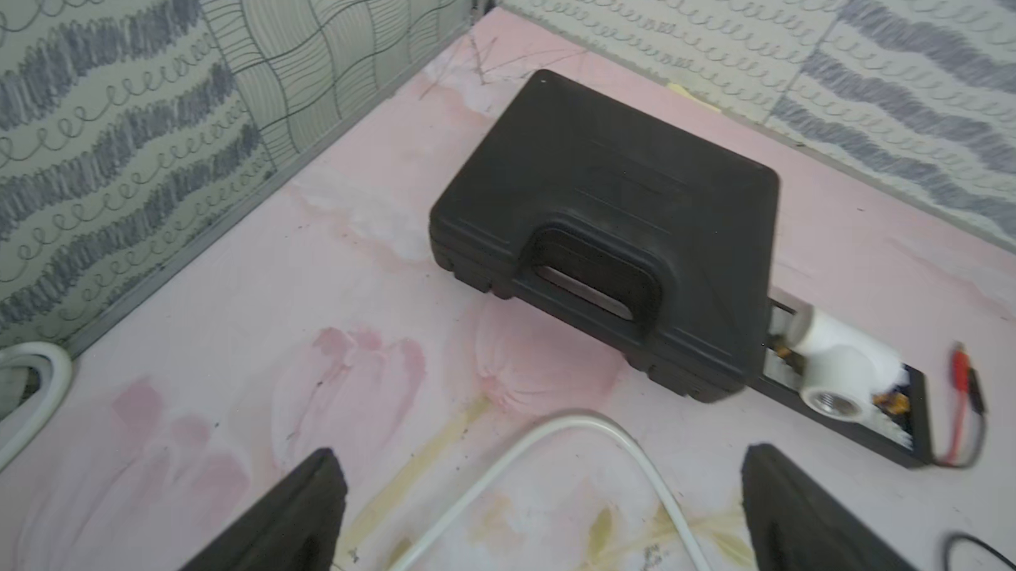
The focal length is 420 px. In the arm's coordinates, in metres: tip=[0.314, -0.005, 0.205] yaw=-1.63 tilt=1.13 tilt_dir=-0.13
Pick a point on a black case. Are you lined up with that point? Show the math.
Black case: at (608, 205)
Going straight down, the gripper lands at: (495, 533)
Error right in the image ~ 0.064 m
Error up in the image ~ 0.177 m
Image right, in the arm's axes = (cos(yaw), sin(yaw)) = (cos(-1.63), sin(-1.63)) = (-0.059, -0.998)
Image up, in the arm's axes = (-sin(yaw), cos(yaw)) = (0.998, -0.059)
Move = error right * image right + error up * image up = 0.064 * (-0.059, -0.998) + 0.177 * (0.998, -0.059) = (0.173, -0.074) m
Goal = tip + move = (0.314, -0.005) + (0.173, -0.074) = (0.487, -0.079) m
Distance to move = sqrt(0.173**2 + (-0.074)**2) = 0.188 m
Lined up (within 0.02 m)? 0.188 >= 0.02, so no
